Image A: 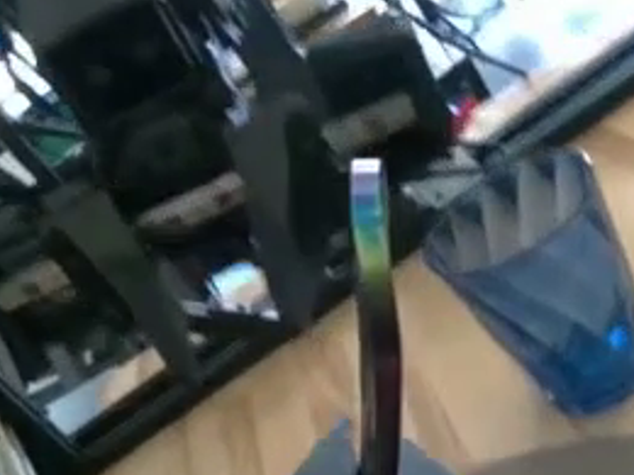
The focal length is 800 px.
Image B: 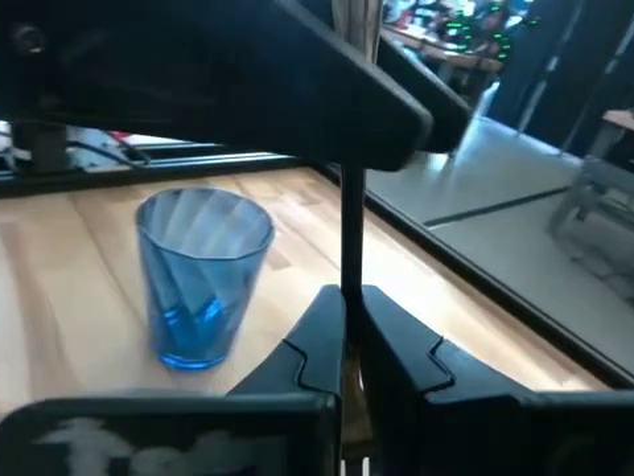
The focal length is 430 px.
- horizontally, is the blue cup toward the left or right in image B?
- left
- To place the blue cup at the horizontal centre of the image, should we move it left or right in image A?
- left
